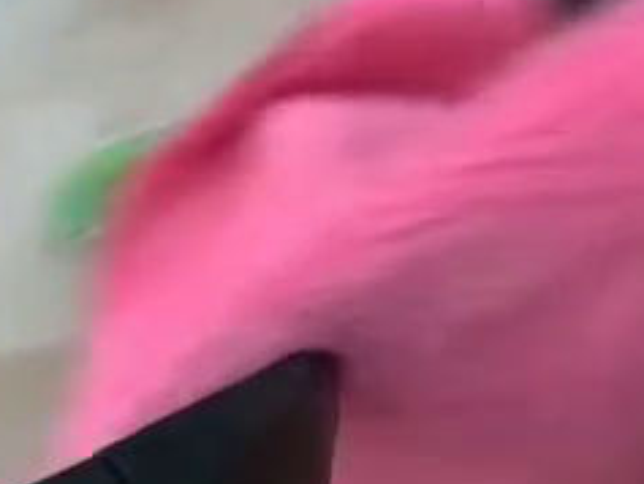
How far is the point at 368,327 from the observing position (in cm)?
10.2

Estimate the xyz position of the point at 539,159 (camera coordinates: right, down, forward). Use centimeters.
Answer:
(2.4, -0.9, 9.3)

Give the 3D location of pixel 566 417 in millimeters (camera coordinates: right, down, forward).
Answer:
(31, 22, 109)

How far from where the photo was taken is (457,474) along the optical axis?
118mm

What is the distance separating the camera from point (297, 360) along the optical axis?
0.101 m

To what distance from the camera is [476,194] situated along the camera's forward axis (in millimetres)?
95

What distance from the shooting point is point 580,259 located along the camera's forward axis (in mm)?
97

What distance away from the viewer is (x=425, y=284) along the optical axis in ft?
0.324

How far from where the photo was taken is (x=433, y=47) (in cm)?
16.1

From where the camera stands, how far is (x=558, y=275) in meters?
0.098

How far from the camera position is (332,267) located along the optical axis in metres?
0.100

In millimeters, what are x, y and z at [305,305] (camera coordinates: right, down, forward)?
(-1, 7, 101)
